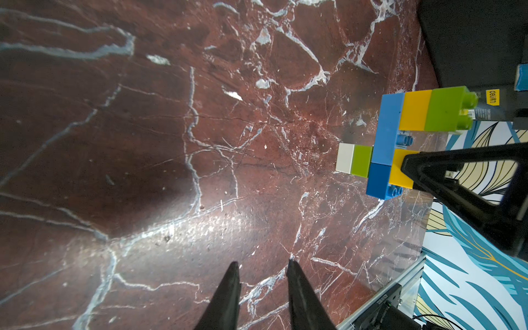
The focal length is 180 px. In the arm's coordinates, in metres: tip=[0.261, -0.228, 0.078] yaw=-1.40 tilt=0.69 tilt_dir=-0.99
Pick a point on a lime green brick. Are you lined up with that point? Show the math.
Lime green brick: at (451, 101)
Where the gripper would land if lowered straight down: (215, 219)
Error right in the image ≈ 0.175 m
Error up in the image ≈ 0.085 m
Image right, in the arm's axes = (cos(yaw), sin(yaw)) = (cos(-1.40), sin(-1.40)) = (0.170, -0.985)
Image up, in the arm's axes = (-sin(yaw), cos(yaw)) = (0.985, 0.170)
Move = error right × image right + error up × image up = 0.175 × (0.170, -0.985) + 0.085 × (0.985, 0.170) = (0.113, -0.158) m
Goal = tip + move = (0.261, -0.228) + (0.113, -0.158) = (0.374, -0.386) m
Distance to move = √(0.113² + (-0.158)²) = 0.194 m
Lined up (within 0.02 m)? 0.194 ≥ 0.02, so no
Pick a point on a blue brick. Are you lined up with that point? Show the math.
Blue brick: at (391, 108)
Where the gripper would land if lowered straight down: (215, 219)
Error right in the image ≈ 0.163 m
Error up in the image ≈ 0.081 m
Image right, in the arm's axes = (cos(yaw), sin(yaw)) = (cos(-1.40), sin(-1.40)) = (0.170, -0.985)
Image up, in the arm's axes = (-sin(yaw), cos(yaw)) = (0.985, 0.170)
Move = error right × image right + error up × image up = 0.163 × (0.170, -0.985) + 0.081 × (0.985, 0.170) = (0.107, -0.147) m
Goal = tip + move = (0.261, -0.228) + (0.107, -0.147) = (0.368, -0.375) m
Distance to move = √(0.107² + (-0.147)²) = 0.182 m
Lined up (within 0.02 m)? 0.182 ≥ 0.02, so no
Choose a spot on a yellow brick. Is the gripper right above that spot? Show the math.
Yellow brick: at (417, 99)
Where the gripper would land if lowered straight down: (215, 219)
Error right in the image ≈ 0.170 m
Error up in the image ≈ 0.088 m
Image right, in the arm's axes = (cos(yaw), sin(yaw)) = (cos(-1.40), sin(-1.40)) = (0.170, -0.985)
Image up, in the arm's axes = (-sin(yaw), cos(yaw)) = (0.985, 0.170)
Move = error right × image right + error up × image up = 0.170 × (0.170, -0.985) + 0.088 × (0.985, 0.170) = (0.116, -0.152) m
Goal = tip + move = (0.261, -0.228) + (0.116, -0.152) = (0.377, -0.380) m
Distance to move = √(0.116² + (-0.152)²) = 0.191 m
Lined up (within 0.02 m)? 0.191 ≥ 0.02, so no
